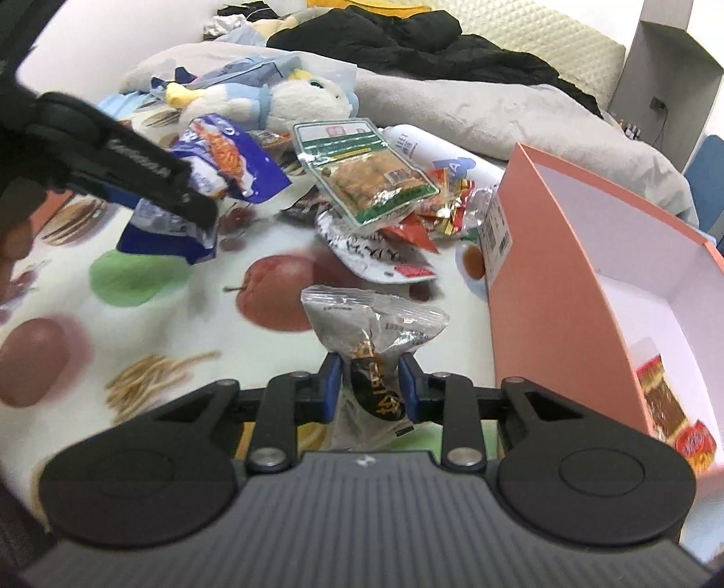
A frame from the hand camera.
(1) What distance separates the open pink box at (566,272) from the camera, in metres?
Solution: 0.163 m
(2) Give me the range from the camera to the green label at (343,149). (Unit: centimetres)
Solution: 34.4 cm
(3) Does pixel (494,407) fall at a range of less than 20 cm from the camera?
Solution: Yes
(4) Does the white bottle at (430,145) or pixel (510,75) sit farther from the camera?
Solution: Pixel (510,75)
